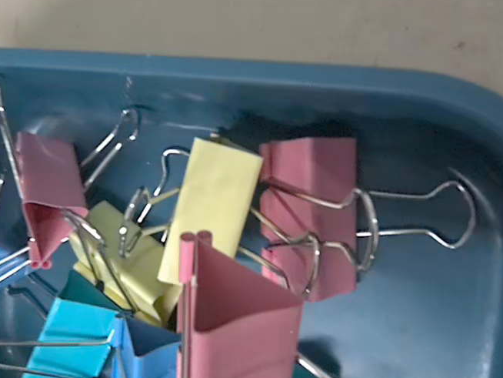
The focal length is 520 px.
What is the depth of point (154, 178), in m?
0.228
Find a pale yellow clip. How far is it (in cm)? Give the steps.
Position in the image: (219, 180)
Edges: (175, 207), (244, 227)
Size in pixels = √((244 − 175)² + (227 − 207)²) = 72 px
True size ≈ 2.5 cm
Depth = focal length × true size / size in pixels = 520 × 2.5 / 72 = 18.1 cm
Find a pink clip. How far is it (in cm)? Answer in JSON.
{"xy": [311, 164], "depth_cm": 17.4}
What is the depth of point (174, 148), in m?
0.222
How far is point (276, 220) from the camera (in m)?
0.187
